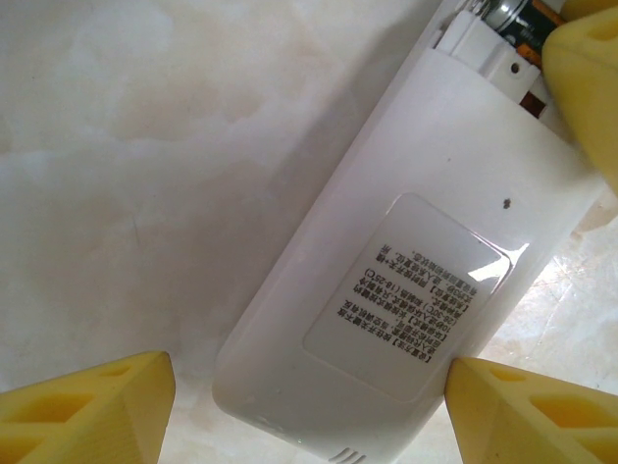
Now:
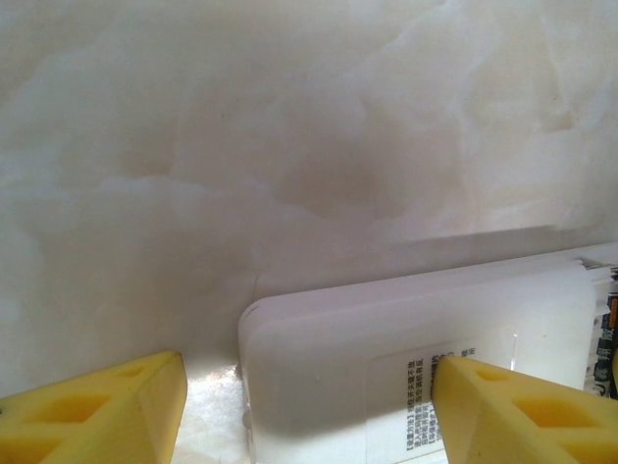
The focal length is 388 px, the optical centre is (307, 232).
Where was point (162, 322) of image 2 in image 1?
[67, 286]
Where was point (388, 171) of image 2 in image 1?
[222, 68]
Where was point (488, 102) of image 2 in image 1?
out of view
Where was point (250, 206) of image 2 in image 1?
[97, 154]
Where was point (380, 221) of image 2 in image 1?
[235, 124]
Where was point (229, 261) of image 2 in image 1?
[101, 213]
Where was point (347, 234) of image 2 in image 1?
[206, 150]
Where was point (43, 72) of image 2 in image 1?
out of view
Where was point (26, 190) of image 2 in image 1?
out of view
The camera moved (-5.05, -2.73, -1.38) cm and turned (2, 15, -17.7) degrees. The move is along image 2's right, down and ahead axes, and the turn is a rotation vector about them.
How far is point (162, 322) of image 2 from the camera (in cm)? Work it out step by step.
In image 1: (67, 286)
Lens distortion: small
With the camera's turn undone = (67, 286) rotated by (-2, -15, 17.7) degrees = (-114, 202)
Disparity in x = -114 - 162 = -276 px
Pixels from centre = -114 - 307 = -421 px
Depth = (focal length × move right - pixels from centre × move ahead) / disparity = (388 × (-5.05) - (-421) × (-1.38)) / (-276) = (-1959.4 - 580.98) / (-276) = -2540.38 / (-276) = 9.2 cm
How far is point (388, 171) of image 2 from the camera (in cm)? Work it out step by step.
In image 1: (222, 68)
Lens distortion: small
With the camera's turn undone = (222, 68) rotated by (-2, -15, 17.7) degrees = (169, 36)
Disparity in x = 169 - 388 = -219 px
Pixels from centre = 169 - 307 = -138 px
Depth = (focal length × move right - pixels from centre × move ahead) / disparity = (388 × (-5.05) - (-138) × (-1.38)) / (-219) = (-1959.4 - 190.44) / (-219) = -2149.84 / (-219) = 9.8 cm
